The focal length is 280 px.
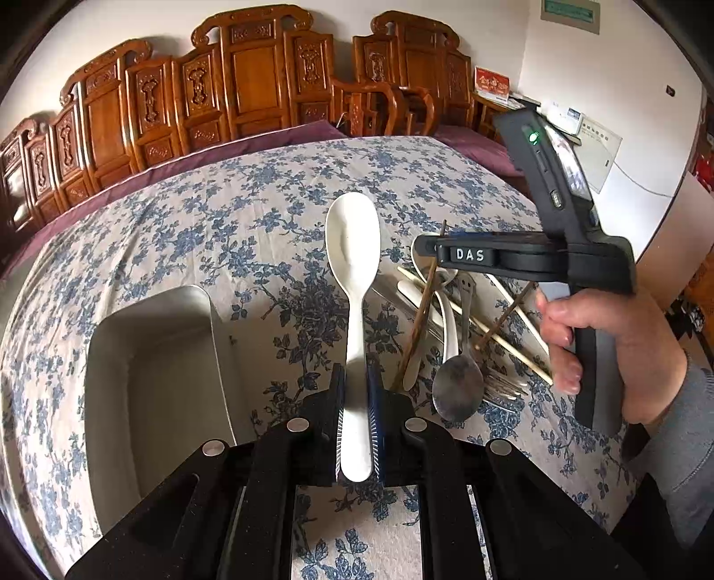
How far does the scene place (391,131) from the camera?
0.672 m

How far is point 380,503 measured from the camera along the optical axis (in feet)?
0.477

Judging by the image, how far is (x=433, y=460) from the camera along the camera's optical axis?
6.4cm

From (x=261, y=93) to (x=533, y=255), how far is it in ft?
4.019

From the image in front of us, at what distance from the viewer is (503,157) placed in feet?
2.813

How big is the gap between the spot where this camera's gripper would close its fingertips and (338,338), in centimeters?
9.8

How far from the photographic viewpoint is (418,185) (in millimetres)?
416

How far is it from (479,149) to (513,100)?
0.896 meters

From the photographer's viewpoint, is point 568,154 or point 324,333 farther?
point 324,333

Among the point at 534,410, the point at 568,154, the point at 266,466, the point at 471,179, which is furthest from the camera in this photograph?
the point at 471,179

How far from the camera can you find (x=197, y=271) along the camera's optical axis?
0.269 metres

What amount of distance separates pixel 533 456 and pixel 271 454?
0.206 m

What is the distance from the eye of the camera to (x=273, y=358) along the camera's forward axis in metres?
0.211

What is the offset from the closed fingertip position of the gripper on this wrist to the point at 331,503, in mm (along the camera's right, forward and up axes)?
(-16, 13, -95)

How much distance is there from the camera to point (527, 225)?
373mm

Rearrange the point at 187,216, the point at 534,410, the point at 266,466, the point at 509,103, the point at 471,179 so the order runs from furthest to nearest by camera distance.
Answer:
the point at 509,103, the point at 471,179, the point at 187,216, the point at 534,410, the point at 266,466

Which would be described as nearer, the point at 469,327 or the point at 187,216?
the point at 469,327

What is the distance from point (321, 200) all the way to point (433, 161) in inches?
11.42

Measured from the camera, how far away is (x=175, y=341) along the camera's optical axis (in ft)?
0.676

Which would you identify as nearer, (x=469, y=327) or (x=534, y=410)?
(x=534, y=410)

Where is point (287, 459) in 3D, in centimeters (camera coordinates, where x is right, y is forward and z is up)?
(-1.9, 6.5, -4.3)

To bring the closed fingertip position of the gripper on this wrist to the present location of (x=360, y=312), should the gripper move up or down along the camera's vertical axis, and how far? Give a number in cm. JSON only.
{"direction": "up", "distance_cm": 3.0}

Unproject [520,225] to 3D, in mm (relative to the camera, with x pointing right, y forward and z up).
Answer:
(259, 368, 124)

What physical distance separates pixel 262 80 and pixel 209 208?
92.8cm

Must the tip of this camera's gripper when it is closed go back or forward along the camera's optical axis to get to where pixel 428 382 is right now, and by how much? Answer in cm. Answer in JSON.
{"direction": "forward", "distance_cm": 7.4}

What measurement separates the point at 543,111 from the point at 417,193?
1.730 metres

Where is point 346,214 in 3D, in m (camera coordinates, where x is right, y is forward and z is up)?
(-0.007, 0.205, 0.069)
